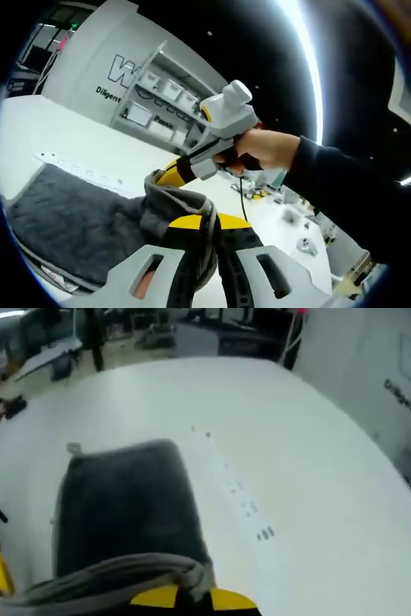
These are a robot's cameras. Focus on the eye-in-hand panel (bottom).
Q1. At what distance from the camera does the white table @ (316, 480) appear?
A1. roughly 12.6 in

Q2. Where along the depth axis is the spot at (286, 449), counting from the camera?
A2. roughly 14.4 in

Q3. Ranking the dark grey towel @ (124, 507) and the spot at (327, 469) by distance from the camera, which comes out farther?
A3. the spot at (327, 469)

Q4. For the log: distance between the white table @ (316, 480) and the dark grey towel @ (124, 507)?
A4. roughly 12.5 in

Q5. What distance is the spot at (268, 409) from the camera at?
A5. roughly 18.5 in

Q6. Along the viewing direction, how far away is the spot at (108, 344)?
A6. roughly 163.4 in

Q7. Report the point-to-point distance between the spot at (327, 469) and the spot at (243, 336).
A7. roughly 84.9 in

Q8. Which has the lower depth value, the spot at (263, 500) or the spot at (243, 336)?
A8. the spot at (263, 500)

